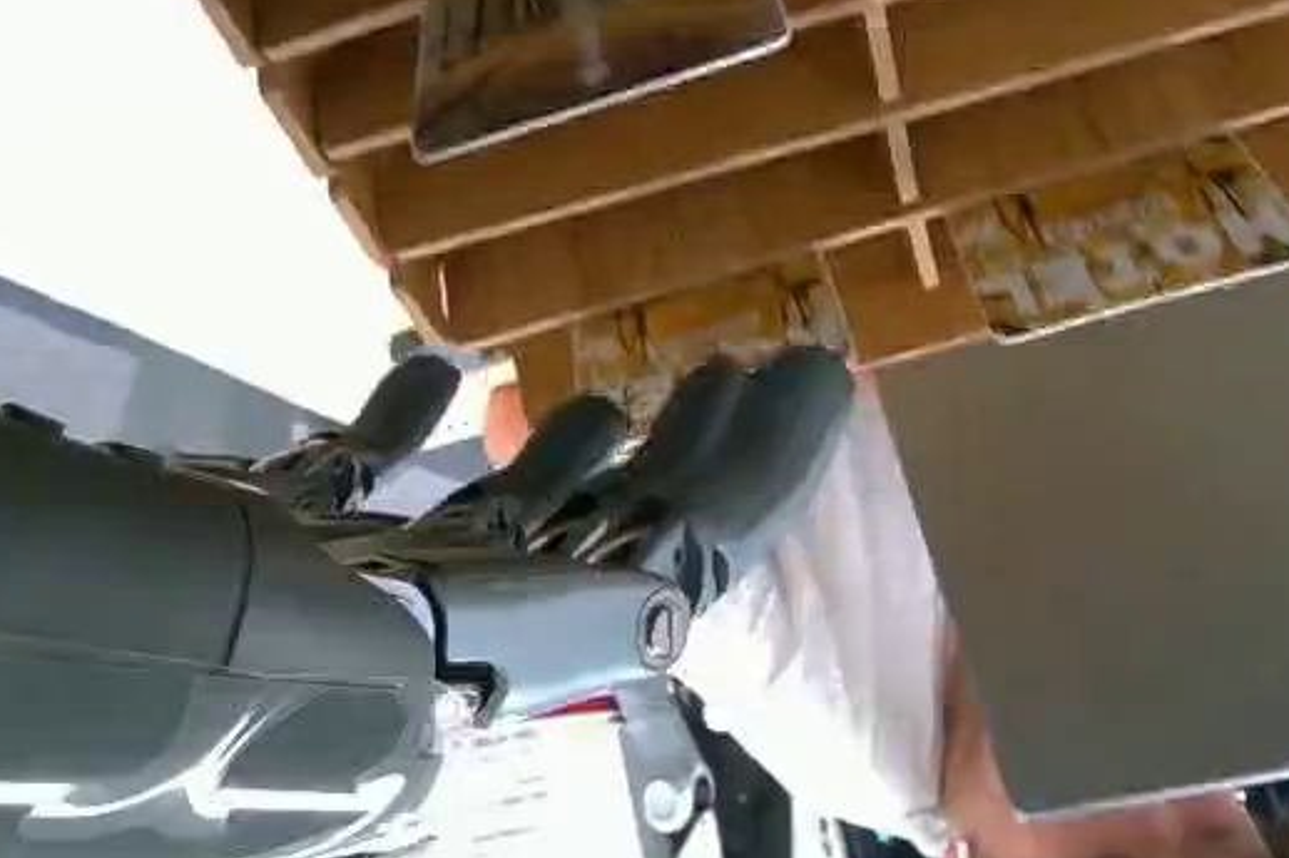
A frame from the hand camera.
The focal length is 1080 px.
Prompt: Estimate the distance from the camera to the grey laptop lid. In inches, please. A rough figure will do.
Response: 12 in

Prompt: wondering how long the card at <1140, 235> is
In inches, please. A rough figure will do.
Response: 2 in

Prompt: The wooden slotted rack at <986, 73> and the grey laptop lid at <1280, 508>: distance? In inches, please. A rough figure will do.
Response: 8 in

